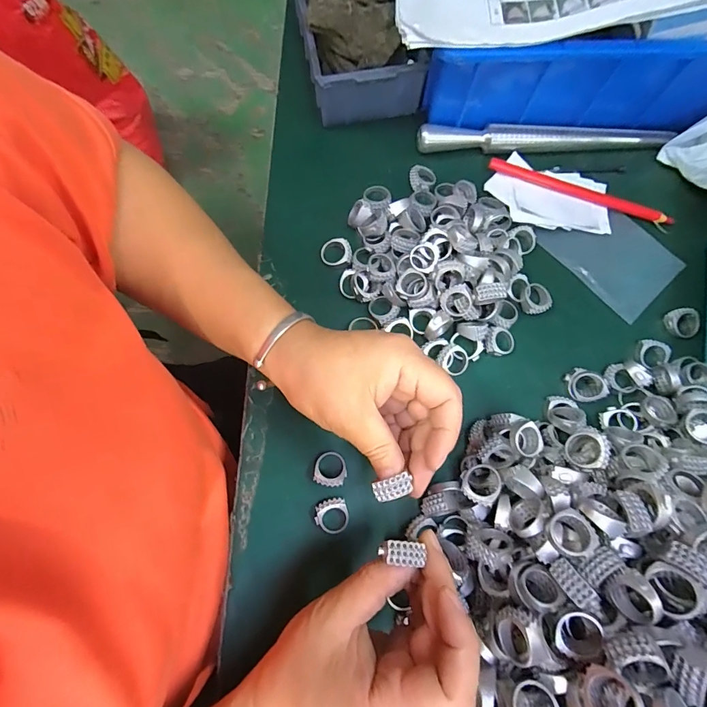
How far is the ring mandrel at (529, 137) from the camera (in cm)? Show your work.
Endpoints: (416, 139), (671, 139)
Real span ≈ 22.5 cm
Apparent span = 671 - 416 = 255 px
Focal length ≈ 390 px
Depth = focal length × real span / apparent span = 390 × 22.5 / 255 = 34.4 cm
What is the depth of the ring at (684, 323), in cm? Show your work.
Endpoints: (662, 322), (700, 322)
Real span ≈ 3.0 cm
Apparent span = 700 - 662 = 38 px
Depth = focal length × real span / apparent span = 390 × 3.0 / 38 = 30.8 cm
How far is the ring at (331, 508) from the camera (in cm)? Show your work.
Endpoints: (332, 497), (332, 535)
Real span ≈ 2.6 cm
Apparent span = 535 - 497 = 38 px
Depth = focal length × real span / apparent span = 390 × 2.6 / 38 = 26.7 cm
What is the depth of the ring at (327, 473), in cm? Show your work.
Endpoints: (330, 451), (330, 487)
Real span ≈ 2.6 cm
Apparent span = 487 - 451 = 36 px
Depth = focal length × real span / apparent span = 390 × 2.6 / 36 = 28.2 cm
